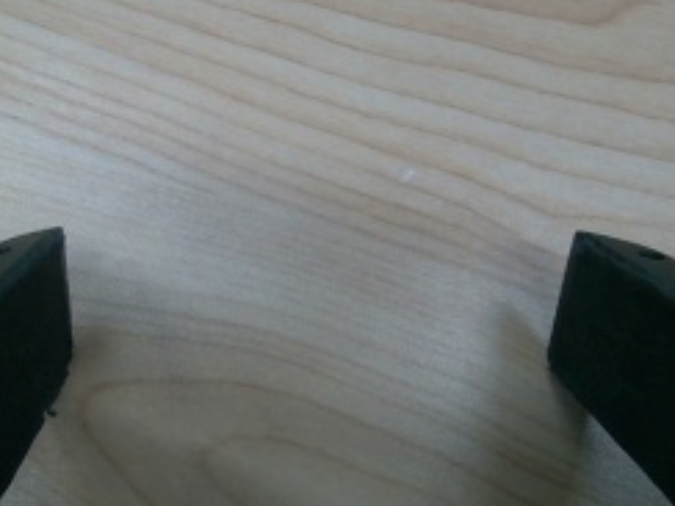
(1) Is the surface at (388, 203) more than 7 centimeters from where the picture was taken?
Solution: yes
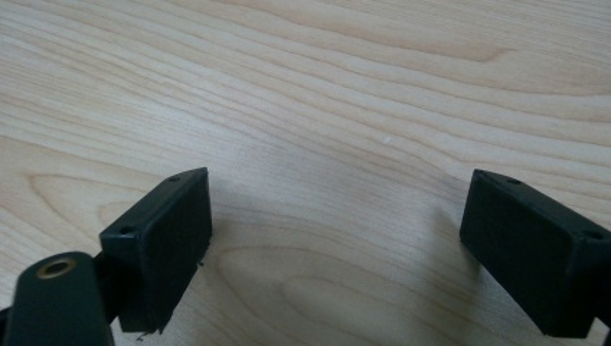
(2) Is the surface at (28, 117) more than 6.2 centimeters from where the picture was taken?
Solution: yes
